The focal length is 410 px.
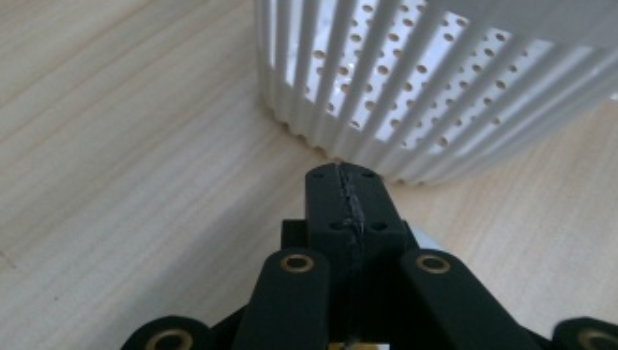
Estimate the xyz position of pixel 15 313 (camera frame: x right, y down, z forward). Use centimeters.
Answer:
(-8.5, 4.0, 11.7)

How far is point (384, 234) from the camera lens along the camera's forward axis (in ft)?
0.256

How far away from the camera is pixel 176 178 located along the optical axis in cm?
13.9

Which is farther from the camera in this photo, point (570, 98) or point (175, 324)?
point (570, 98)

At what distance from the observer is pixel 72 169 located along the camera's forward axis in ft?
0.444

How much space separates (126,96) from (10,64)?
45 mm

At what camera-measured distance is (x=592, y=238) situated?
0.152m

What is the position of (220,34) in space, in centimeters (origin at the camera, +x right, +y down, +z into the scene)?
(-3.7, -5.8, 16.5)

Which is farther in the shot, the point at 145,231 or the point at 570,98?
the point at 145,231

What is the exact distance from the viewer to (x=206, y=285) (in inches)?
5.01

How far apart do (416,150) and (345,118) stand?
0.88 inches

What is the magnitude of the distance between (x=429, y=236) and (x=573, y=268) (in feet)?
0.179

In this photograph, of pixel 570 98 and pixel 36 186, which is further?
pixel 36 186

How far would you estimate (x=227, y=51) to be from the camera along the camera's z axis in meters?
0.163

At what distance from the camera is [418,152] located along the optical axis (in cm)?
11.8

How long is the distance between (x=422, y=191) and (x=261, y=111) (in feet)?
0.220

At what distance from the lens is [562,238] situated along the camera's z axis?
0.150 m
